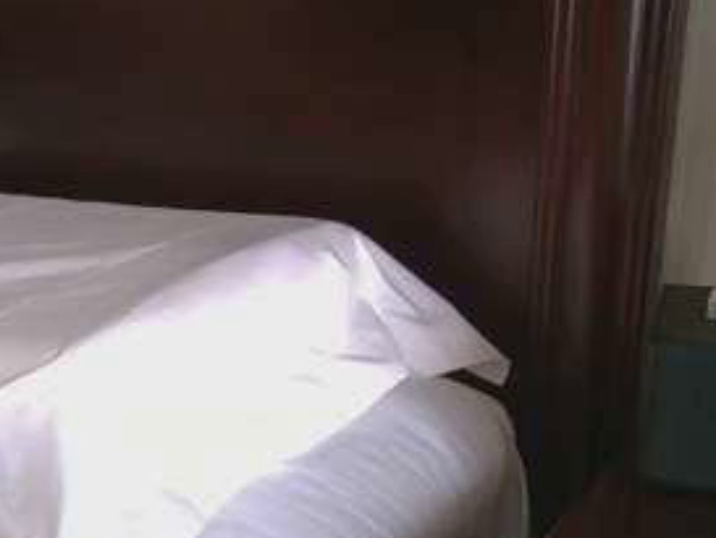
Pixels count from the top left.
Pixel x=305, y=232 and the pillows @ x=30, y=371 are 26.9cm apart.
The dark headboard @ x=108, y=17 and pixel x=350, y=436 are 51.0cm apart.
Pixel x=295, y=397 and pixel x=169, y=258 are 12.5cm apart.
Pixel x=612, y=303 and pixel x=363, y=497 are 27.2cm apart.
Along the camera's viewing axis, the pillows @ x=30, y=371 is 50.3cm out.
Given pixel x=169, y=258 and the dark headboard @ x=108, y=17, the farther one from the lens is the dark headboard @ x=108, y=17.
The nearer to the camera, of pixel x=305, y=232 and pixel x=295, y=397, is pixel x=295, y=397.
